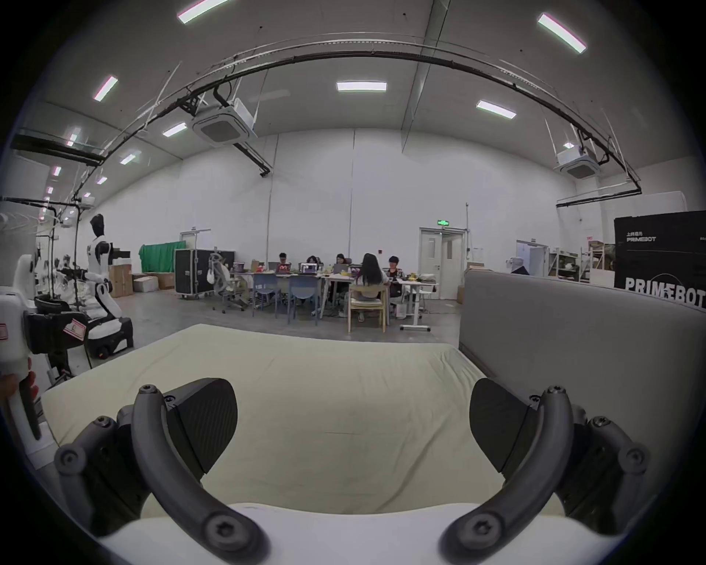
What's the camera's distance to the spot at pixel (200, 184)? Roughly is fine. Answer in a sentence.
Its depth is about 6.1 meters.

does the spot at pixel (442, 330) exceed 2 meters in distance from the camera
yes

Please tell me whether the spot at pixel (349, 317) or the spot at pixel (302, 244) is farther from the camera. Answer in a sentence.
The spot at pixel (302, 244) is the farther one.

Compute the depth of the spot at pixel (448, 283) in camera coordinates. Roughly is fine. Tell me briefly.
Around 6.2 meters.

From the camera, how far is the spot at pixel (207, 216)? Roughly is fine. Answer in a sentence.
The spot at pixel (207, 216) sits about 6.2 meters away.

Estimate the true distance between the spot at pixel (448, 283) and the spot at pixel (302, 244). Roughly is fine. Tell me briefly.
About 4.7 meters.

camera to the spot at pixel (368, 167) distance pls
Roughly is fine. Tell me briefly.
5.8 meters, roughly.

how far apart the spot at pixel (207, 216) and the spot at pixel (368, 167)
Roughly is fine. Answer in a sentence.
That's roughly 5.9 meters.

